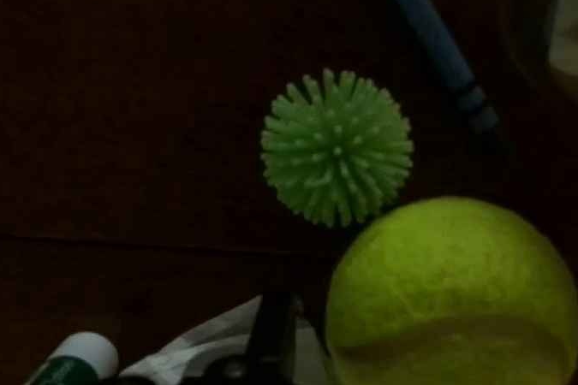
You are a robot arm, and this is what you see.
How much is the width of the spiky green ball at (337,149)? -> 39mm
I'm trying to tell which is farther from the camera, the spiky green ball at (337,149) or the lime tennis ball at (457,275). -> the spiky green ball
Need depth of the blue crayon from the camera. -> 170mm
